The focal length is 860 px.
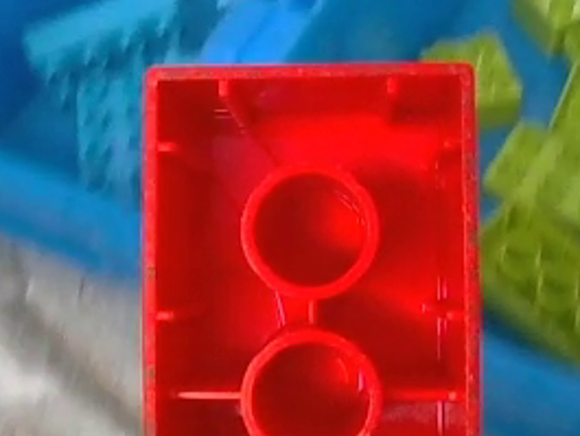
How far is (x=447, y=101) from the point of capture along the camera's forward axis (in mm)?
83

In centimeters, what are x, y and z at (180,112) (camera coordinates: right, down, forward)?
(-1.1, -1.0, 8.4)

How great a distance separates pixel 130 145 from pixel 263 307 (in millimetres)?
249

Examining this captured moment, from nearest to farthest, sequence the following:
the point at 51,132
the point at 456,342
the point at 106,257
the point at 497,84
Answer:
1. the point at 456,342
2. the point at 106,257
3. the point at 497,84
4. the point at 51,132

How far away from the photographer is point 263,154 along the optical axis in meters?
0.086

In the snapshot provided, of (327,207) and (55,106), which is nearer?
(327,207)

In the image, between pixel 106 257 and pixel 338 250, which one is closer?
pixel 338 250

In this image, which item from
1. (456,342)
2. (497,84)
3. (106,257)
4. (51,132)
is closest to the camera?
(456,342)

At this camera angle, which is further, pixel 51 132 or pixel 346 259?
pixel 51 132

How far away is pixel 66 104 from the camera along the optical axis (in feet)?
1.156

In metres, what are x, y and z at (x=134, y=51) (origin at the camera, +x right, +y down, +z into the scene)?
(-0.063, -0.068, 0.347)

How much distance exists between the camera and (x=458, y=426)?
0.077 m

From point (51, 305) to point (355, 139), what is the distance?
253 mm

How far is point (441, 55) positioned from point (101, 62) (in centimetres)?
13.5

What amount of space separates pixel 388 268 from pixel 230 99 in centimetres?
2.2

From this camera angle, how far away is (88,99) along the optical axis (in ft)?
1.113

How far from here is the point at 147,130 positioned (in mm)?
81

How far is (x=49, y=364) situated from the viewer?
0.304m

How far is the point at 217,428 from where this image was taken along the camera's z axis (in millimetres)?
82

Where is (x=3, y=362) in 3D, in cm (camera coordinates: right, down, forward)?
(-10.2, 5.2, 30.6)

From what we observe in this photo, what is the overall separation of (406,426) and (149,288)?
0.089 ft

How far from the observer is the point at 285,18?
22.7 centimetres

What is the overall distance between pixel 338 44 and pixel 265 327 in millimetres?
178
